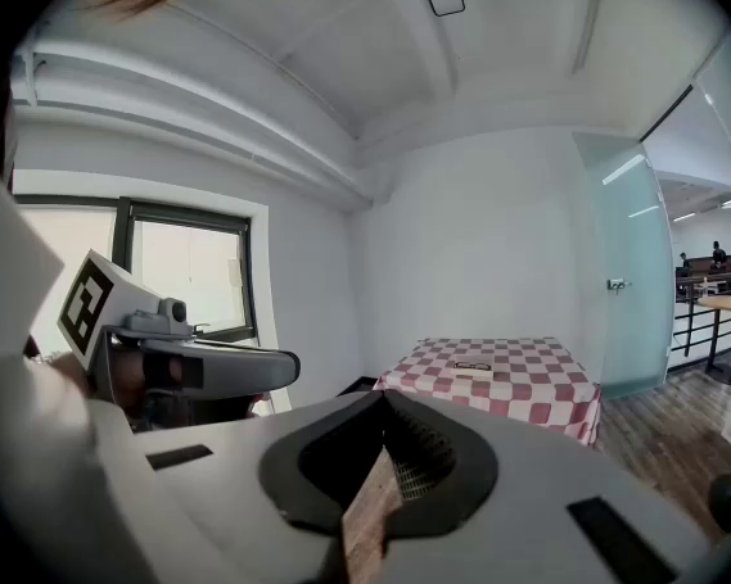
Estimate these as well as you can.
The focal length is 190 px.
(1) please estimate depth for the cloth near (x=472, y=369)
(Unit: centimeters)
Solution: Looks like 66.1 cm.
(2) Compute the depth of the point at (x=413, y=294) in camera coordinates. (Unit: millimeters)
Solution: Approximately 1841 mm.
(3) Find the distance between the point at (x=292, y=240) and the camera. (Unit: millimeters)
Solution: The depth is 1522 mm.
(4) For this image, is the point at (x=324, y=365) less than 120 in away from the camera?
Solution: Yes
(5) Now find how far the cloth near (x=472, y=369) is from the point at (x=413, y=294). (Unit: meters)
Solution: I'd say 1.214 m.
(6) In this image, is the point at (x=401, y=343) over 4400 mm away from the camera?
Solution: No
